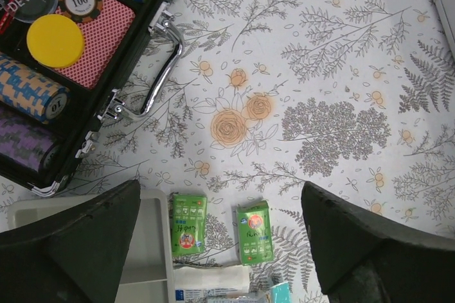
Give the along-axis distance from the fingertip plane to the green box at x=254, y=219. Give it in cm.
5.0
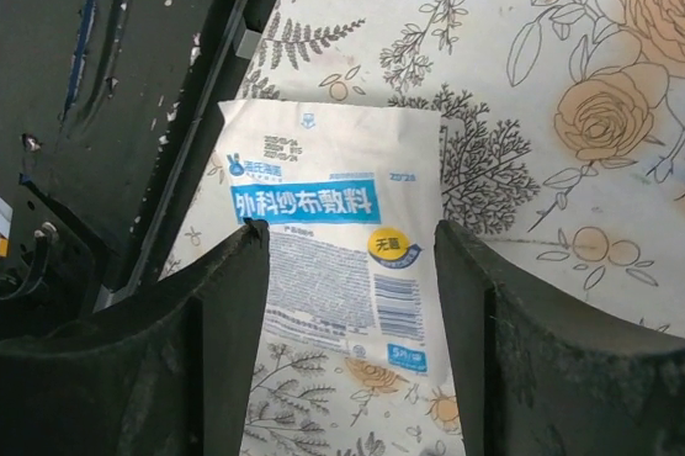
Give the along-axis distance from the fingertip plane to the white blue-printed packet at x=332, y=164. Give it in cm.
3.6
